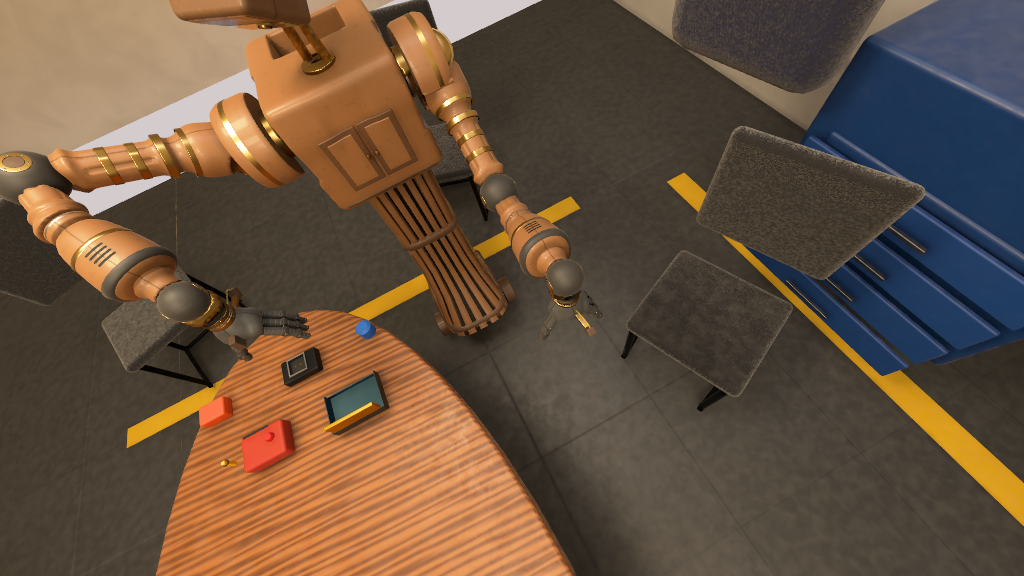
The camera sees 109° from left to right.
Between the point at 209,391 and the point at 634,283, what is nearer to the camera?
the point at 634,283

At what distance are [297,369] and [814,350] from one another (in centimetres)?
223.2

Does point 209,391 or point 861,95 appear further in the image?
point 209,391

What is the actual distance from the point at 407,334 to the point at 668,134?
7.104 ft

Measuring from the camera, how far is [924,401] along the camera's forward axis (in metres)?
1.60

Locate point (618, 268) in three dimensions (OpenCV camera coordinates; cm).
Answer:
(61.4, -11.2, 214.5)

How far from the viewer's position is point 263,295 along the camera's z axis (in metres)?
2.52

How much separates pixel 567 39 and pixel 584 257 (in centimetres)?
220.8

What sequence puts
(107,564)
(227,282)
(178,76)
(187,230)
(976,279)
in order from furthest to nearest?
(178,76), (187,230), (227,282), (107,564), (976,279)

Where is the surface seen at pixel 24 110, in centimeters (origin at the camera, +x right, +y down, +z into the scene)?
(-453.2, -165.0, 345.9)

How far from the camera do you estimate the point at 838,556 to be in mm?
1430

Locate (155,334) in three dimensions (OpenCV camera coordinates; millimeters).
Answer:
(-1788, 233, 1866)

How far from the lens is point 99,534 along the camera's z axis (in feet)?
6.46

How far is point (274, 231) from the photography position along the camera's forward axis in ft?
9.11

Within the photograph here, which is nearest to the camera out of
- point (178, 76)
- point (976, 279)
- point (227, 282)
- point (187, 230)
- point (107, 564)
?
point (976, 279)

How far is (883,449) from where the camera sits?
1.55 m

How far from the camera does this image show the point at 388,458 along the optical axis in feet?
3.70

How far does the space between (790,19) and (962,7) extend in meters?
0.51

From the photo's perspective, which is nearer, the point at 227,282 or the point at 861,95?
the point at 861,95

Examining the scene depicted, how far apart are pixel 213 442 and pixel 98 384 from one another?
205.3 centimetres

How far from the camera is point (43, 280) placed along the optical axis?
1.70 metres

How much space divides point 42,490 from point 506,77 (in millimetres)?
4082

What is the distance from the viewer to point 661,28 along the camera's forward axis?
9.879ft
